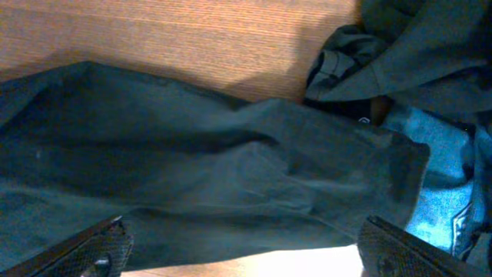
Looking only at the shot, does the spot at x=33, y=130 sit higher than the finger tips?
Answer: Yes.
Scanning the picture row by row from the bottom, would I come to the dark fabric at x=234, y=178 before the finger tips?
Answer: No.
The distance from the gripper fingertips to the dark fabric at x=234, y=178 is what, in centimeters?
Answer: 22.4 cm.
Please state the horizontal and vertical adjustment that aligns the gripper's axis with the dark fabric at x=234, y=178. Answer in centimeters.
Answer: Left: 1.3 cm, down: 10.7 cm.
